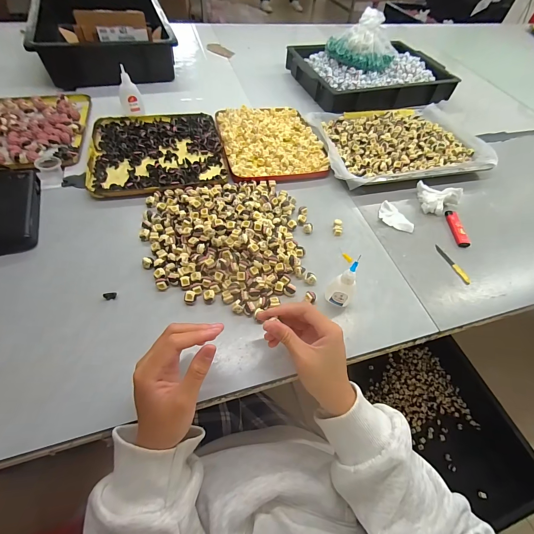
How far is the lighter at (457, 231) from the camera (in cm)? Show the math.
Endpoints: (449, 210), (465, 247)
Actual size ≈ 7.2 cm
Size in the image = √((465 − 449)² + (247 − 210)²) = 40 px
Focal length ≈ 290 px
Distance from the camera = focal length × actual size / size in the image = 290 × 7.2 / 40 = 52.2 cm
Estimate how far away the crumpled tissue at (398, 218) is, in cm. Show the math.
Endpoints: (380, 205), (412, 233)
Actual size ≈ 7.5 cm
Size in the image = √((412 − 380)² + (233 − 205)²) = 43 px
Distance from the camera = focal length × actual size / size in the image = 290 × 7.5 / 43 = 50.6 cm
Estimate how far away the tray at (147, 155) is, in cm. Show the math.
Endpoints: (87, 161), (224, 155)
Actual size ≈ 26.7 cm
Size in the image = √((224 − 87)² + (161 − 155)²) = 137 px
Distance from the camera = focal length × actual size / size in the image = 290 × 26.7 / 137 = 56.5 cm
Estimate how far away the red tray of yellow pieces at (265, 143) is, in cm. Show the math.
Endpoints: (222, 143), (323, 144)
Actual size ≈ 21.3 cm
Size in the image = √((323 − 222)² + (144 − 143)²) = 101 px
Distance from the camera = focal length × actual size / size in the image = 290 × 21.3 / 101 = 61.2 cm
